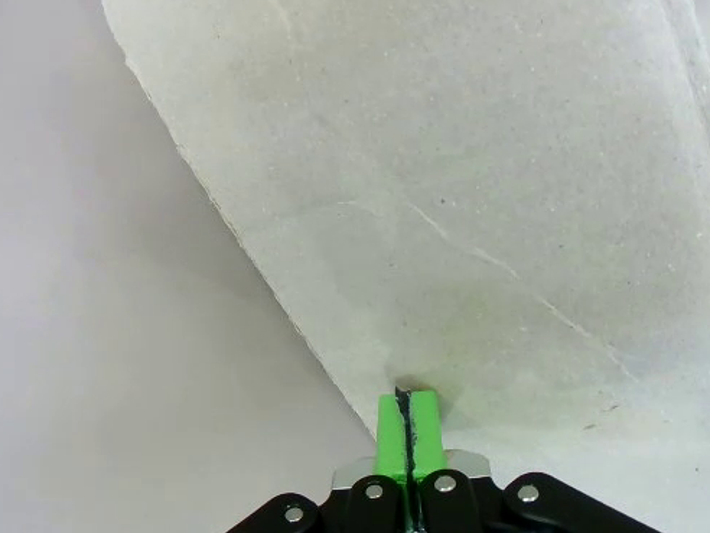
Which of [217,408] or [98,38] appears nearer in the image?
[98,38]

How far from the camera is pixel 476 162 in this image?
107 mm

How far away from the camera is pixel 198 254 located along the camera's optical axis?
193 millimetres

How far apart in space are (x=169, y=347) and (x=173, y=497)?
0.326ft

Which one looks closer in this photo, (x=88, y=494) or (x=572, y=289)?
(x=572, y=289)

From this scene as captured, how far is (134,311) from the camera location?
0.20 meters

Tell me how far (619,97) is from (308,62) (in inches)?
2.59

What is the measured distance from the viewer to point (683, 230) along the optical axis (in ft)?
0.32

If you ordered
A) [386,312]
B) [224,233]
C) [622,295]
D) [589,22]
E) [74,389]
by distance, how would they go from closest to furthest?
[589,22]
[622,295]
[386,312]
[224,233]
[74,389]

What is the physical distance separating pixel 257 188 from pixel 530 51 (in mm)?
78

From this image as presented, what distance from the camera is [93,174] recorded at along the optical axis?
0.586 ft

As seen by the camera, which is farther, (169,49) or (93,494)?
(93,494)

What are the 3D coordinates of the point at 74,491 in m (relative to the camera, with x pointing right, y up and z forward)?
(-0.164, -0.127, 0.251)

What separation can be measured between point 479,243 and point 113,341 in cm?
16.7

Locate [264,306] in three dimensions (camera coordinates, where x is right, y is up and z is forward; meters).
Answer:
(-0.036, -0.016, 0.202)

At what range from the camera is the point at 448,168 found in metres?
0.11

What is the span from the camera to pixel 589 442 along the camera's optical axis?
13.7 centimetres

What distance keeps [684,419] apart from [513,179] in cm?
8.7

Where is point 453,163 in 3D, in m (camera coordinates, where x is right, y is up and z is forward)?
(0.021, 0.022, 0.109)

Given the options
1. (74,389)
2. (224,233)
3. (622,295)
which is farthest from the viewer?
(74,389)

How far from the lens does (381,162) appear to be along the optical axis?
11.6 centimetres

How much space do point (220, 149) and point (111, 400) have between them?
0.493ft

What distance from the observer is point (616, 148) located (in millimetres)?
94
